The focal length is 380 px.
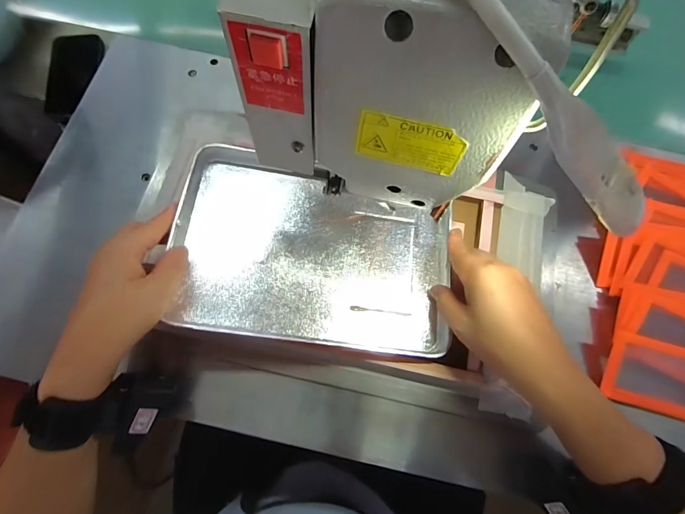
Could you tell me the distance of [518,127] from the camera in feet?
0.627

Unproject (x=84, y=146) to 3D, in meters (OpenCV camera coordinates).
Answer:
(-0.305, -0.131, 0.448)

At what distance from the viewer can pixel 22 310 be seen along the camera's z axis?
0.404 meters

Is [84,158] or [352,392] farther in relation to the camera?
[84,158]

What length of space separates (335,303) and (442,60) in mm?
234

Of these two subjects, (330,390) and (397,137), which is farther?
(330,390)

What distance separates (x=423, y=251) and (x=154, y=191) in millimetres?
289

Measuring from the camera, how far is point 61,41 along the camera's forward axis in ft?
1.876

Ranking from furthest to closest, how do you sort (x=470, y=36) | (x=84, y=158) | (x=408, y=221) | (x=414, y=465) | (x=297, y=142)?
(x=84, y=158)
(x=408, y=221)
(x=414, y=465)
(x=297, y=142)
(x=470, y=36)

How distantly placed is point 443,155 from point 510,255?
21.9 cm

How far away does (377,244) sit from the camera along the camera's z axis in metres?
0.384

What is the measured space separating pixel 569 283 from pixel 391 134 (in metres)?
0.293

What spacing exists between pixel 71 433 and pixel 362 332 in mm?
237

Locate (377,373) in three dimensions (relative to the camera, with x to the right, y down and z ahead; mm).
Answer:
(33, 110, 357)

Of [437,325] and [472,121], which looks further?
[437,325]

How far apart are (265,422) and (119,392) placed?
12.0 centimetres

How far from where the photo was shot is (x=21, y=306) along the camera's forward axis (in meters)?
0.403

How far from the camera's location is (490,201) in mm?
405

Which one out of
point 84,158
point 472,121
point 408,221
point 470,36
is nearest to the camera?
point 470,36

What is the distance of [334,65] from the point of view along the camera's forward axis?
184mm

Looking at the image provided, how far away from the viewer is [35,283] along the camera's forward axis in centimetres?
41.5

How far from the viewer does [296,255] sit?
36.8 centimetres

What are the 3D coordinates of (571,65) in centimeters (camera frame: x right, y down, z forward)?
(30.6, -25.5, 50.5)
